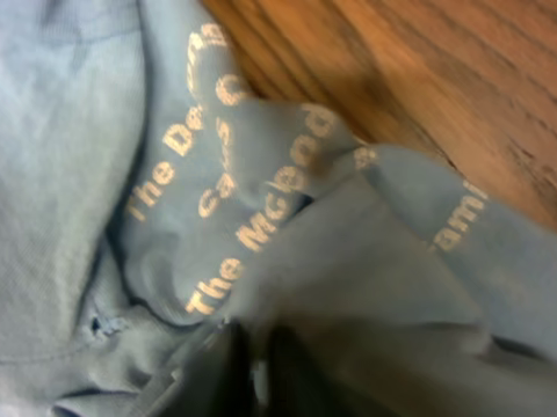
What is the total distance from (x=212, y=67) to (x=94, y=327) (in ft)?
0.251

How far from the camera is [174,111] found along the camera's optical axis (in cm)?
10.2

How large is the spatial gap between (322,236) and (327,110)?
1.26 inches

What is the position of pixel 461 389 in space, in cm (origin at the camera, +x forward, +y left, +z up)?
(9.2, -4.3, -4.3)

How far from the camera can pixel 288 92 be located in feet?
0.345

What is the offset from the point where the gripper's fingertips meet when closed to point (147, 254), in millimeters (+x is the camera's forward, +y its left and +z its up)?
(8, 30, 22)

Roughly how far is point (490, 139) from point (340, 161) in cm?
3.9

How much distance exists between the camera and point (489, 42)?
9.6 cm

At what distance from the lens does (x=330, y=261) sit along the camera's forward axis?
93 millimetres

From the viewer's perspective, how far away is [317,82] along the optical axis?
0.341ft

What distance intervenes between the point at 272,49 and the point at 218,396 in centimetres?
8.8

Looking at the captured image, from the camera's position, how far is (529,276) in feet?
0.310

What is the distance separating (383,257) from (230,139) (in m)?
0.048

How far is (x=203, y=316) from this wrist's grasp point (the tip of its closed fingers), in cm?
1.5

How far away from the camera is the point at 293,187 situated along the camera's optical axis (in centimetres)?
9.3

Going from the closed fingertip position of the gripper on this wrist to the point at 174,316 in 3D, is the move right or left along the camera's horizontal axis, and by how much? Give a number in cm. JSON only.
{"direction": "left", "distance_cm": 2.1}

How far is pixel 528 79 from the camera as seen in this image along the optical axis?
9.6cm

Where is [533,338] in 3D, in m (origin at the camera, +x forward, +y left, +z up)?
(0.095, -0.062, -0.032)

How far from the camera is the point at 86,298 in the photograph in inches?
3.92

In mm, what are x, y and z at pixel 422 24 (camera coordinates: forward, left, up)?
(98, -37, 47)
